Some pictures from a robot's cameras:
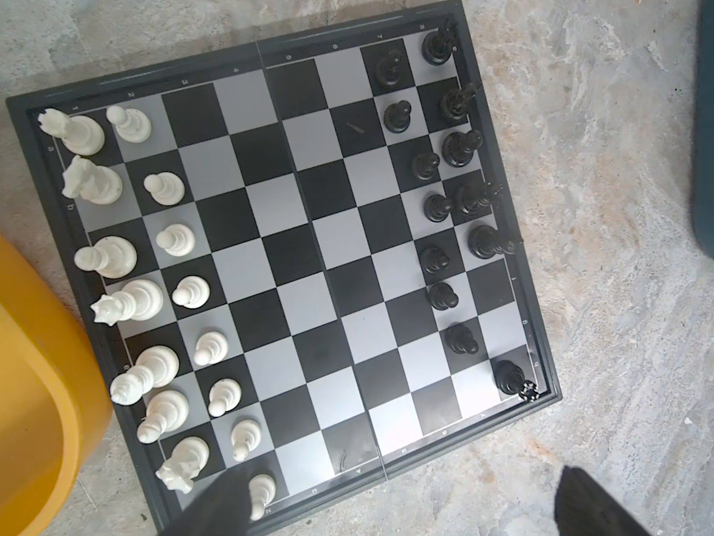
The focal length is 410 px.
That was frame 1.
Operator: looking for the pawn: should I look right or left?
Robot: left
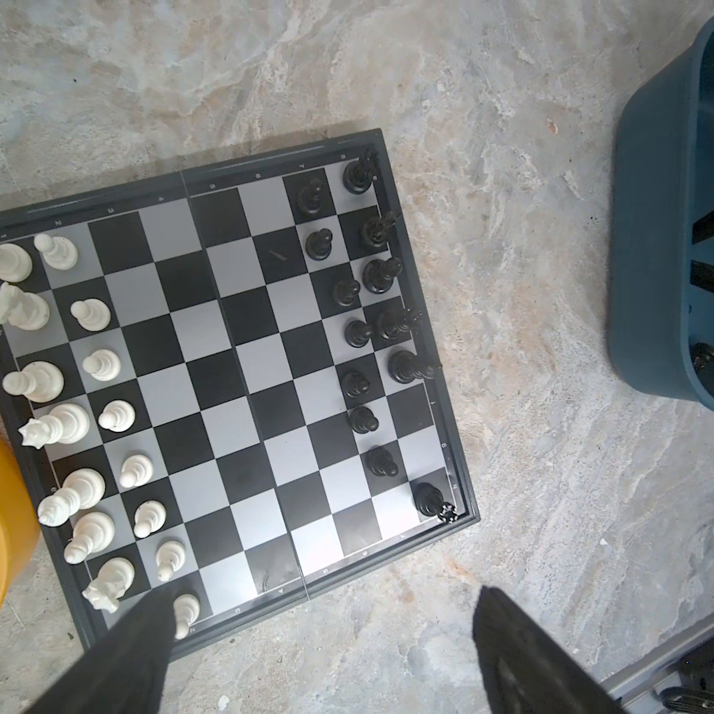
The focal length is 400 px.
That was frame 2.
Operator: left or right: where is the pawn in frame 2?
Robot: left
